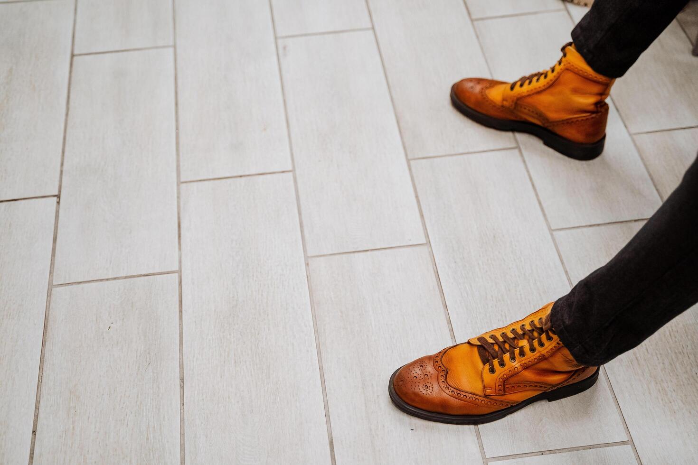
narrower than 20 cm, the tan leather brogue boot located at 491,374? Answer yes or no.
Yes.
narrower than 41 cm, the wood-grain tile located at 504,283? Answer yes or no.
Yes.
narrower than 34 cm, the white floor tile located at 118,169? Answer yes or no.
Yes.
Report the longest visible dimension of the tan leather brogue boot located at 491,374. Measure in cm.
28.9
